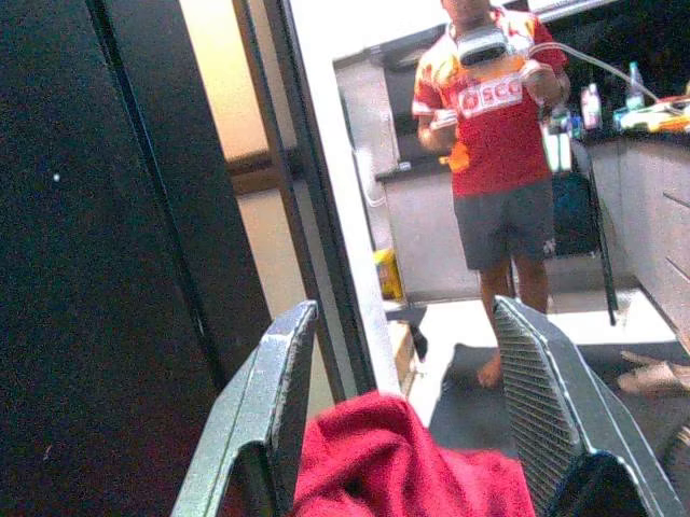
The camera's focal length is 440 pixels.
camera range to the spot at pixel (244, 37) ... 36.3 in
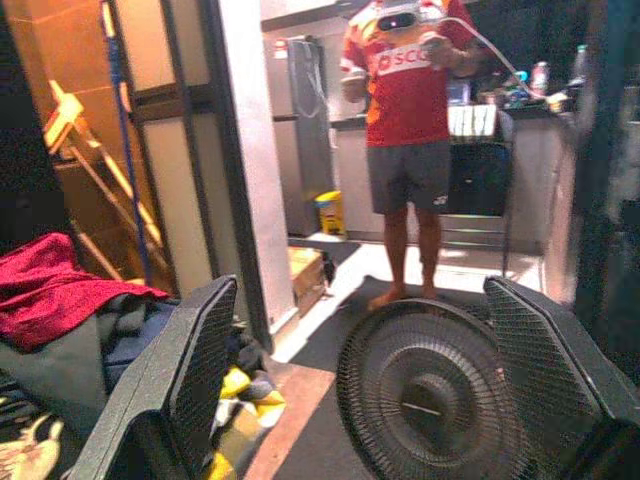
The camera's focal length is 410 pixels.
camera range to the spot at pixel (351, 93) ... 56.4 in
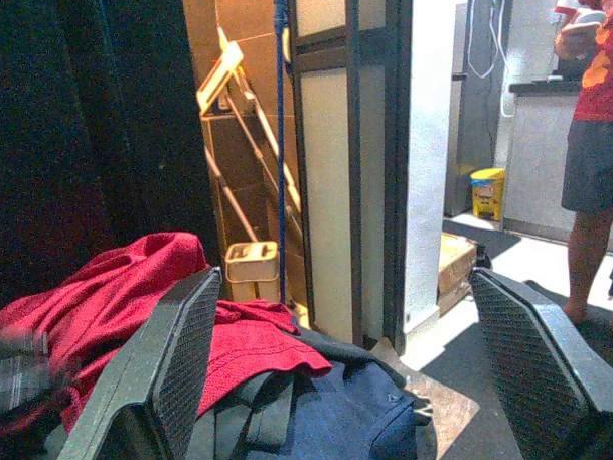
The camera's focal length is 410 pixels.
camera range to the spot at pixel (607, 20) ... 40.7 in
